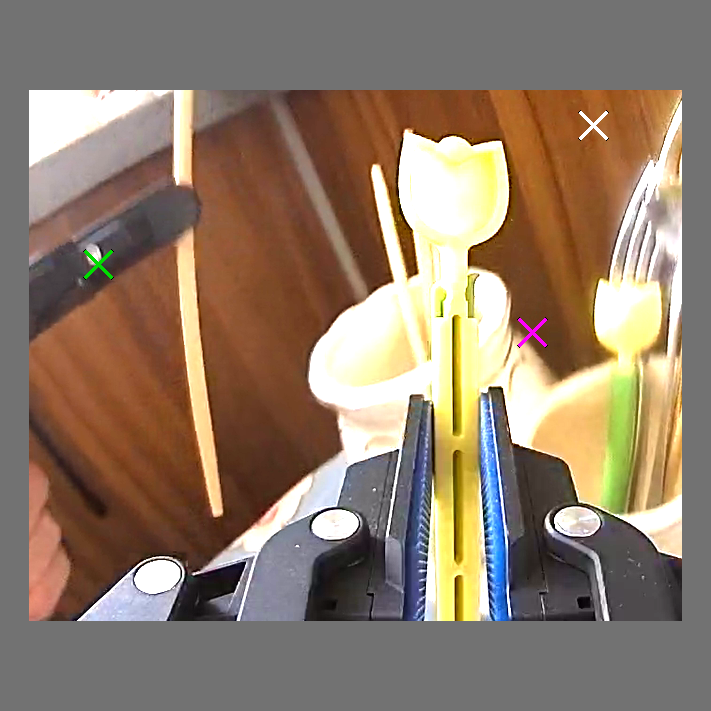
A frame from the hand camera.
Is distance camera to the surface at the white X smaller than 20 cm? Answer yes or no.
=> No
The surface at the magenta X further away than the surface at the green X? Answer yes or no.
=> Yes
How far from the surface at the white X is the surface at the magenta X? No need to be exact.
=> Approximately 22 cm
